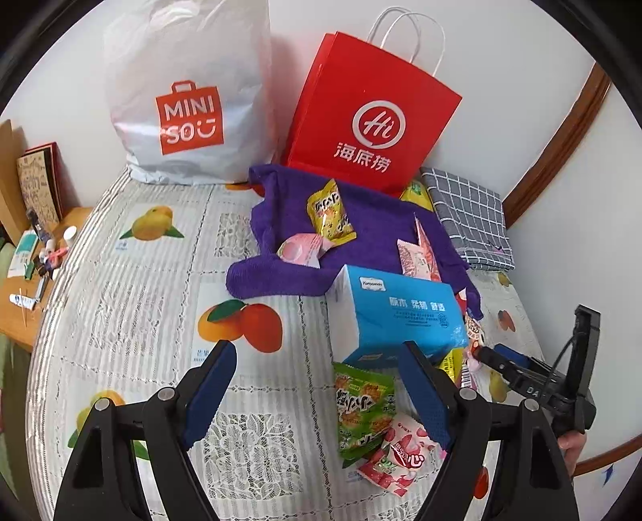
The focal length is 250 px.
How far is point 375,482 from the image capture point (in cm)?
15.6

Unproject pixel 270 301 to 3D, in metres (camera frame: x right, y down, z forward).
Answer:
(-0.048, 0.024, 0.252)

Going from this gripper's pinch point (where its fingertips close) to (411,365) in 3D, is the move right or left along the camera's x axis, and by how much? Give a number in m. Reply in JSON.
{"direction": "right", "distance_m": 0.041}

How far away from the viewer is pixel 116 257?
0.696 ft

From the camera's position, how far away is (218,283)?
0.241m

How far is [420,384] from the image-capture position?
8.5 cm

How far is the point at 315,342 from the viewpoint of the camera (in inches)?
9.49

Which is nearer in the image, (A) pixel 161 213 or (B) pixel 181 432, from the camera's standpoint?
(B) pixel 181 432

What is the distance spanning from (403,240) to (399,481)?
1.170 feet

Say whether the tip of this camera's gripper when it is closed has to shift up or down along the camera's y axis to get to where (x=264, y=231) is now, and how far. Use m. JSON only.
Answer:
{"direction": "up", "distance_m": 0.087}

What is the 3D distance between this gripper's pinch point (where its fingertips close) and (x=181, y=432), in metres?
0.086

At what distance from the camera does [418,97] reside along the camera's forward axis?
269mm

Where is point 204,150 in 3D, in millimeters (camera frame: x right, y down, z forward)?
(-148, -170, 272)

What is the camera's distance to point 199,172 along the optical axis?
0.307 m

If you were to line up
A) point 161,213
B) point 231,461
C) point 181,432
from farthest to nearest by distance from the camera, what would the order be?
point 161,213
point 231,461
point 181,432

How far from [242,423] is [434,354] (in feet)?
0.669

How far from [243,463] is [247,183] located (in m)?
0.372

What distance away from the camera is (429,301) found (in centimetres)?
24.5

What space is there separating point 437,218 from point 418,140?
169 mm

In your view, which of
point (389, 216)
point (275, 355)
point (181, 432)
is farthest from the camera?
point (389, 216)

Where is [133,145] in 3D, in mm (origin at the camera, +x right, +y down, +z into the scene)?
(-253, -185, 234)

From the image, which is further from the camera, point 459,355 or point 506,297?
point 506,297

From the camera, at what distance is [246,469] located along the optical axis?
14.5cm

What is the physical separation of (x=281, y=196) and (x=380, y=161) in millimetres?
174

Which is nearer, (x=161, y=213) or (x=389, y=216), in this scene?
(x=161, y=213)

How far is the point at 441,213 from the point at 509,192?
0.408 m

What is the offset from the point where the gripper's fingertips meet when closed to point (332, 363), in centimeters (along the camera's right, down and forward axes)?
(1.6, 4.9, 10.2)
